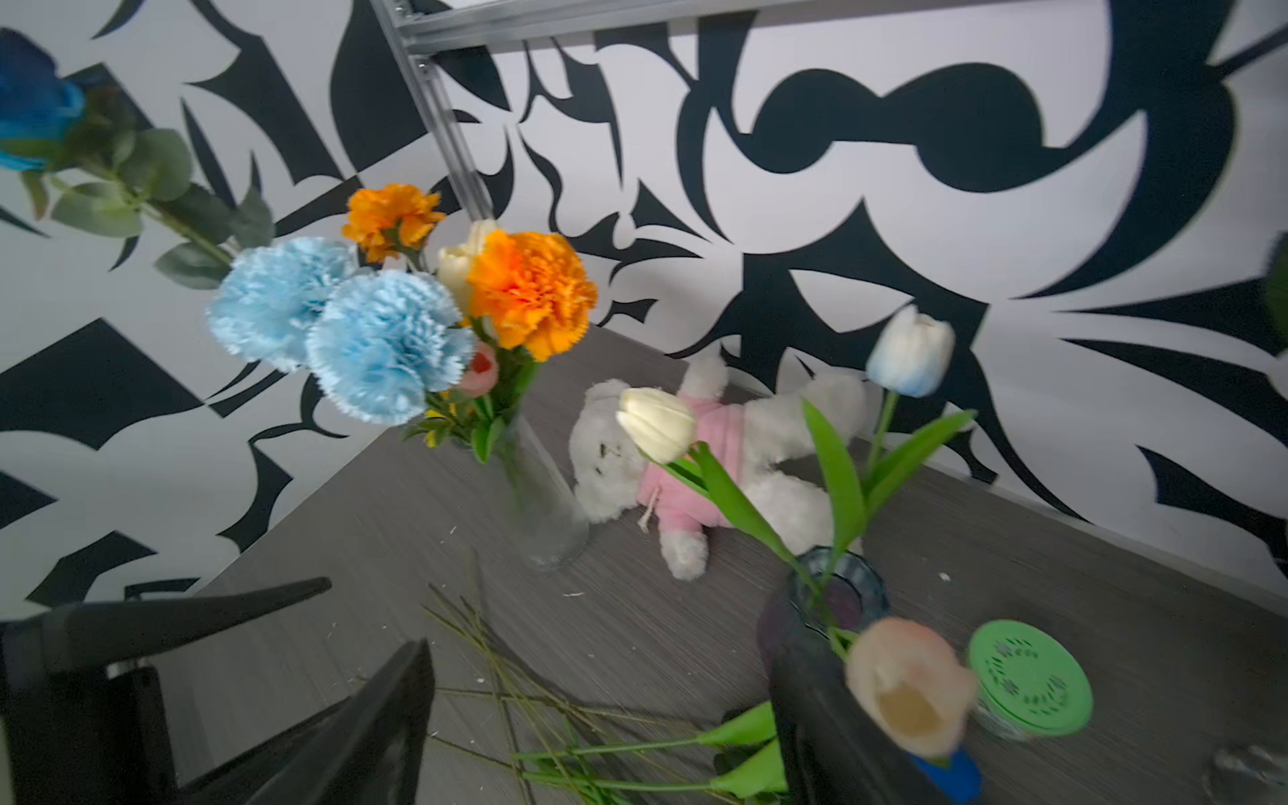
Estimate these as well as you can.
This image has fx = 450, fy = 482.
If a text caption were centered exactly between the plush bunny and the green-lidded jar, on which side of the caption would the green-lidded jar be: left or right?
Right
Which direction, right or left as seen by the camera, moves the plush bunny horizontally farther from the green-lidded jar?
Left
